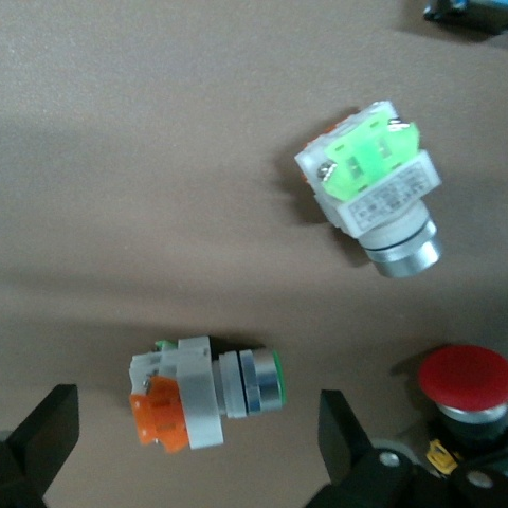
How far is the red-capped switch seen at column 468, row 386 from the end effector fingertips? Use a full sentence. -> From the end effector fingertips to the red-capped switch seen at column 468, row 386 it is 11.3 centimeters.
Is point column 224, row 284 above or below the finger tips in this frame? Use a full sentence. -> Point column 224, row 284 appears above the finger tips in the frame.
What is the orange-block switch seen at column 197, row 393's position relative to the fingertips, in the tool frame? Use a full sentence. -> To land the fingertips on the orange-block switch seen at column 197, row 393, translate the gripper 0.1 centimeters left, 1.0 centimeters up and 0.3 centimeters back.
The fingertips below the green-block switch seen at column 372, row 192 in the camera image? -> Yes.
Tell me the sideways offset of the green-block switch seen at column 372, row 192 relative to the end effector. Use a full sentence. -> Measured sideways from the fingers, the position of the green-block switch seen at column 372, row 192 is 6.0 centimeters right.
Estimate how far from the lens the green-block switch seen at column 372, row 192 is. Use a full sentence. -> The green-block switch seen at column 372, row 192 lies at roughly 13.9 centimeters from the camera.
